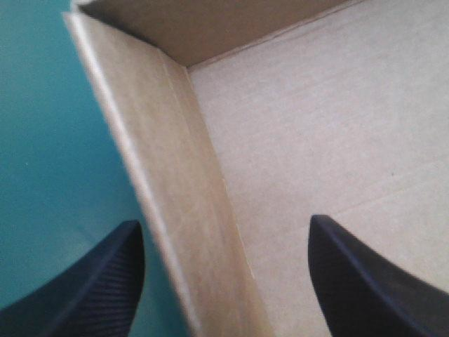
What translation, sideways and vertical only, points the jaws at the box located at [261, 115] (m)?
The end effector points straight at the box located at [261, 115] after shifting 0.021 m right and 0.023 m up.

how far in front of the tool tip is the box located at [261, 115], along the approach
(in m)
The approach-axis offset between the TCP and the box located at [261, 115] is 0.082 m.

